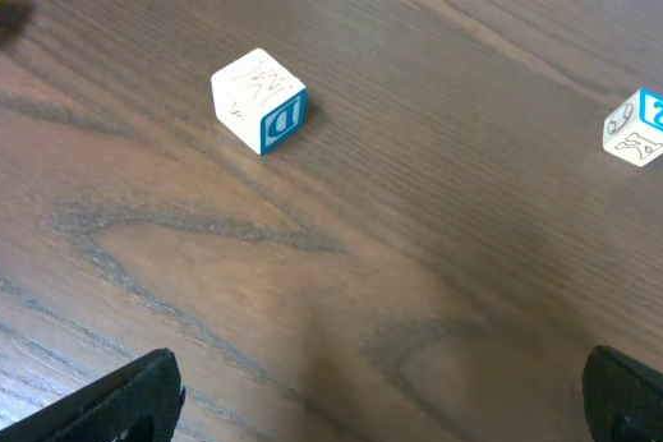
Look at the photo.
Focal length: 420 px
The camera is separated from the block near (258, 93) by 17.6cm.
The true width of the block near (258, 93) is 4.1cm.
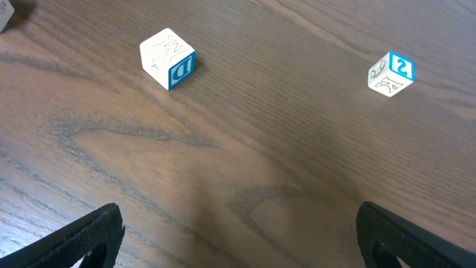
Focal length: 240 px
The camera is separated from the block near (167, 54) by 17.7cm.
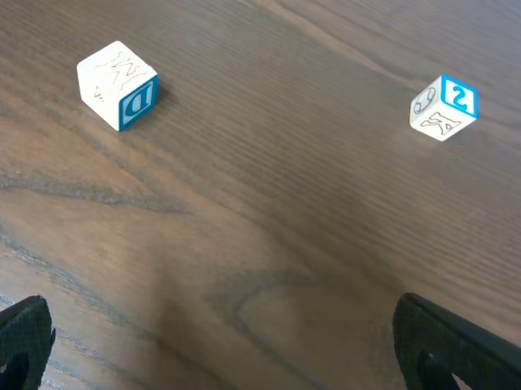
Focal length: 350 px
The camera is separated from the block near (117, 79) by 17.7cm.
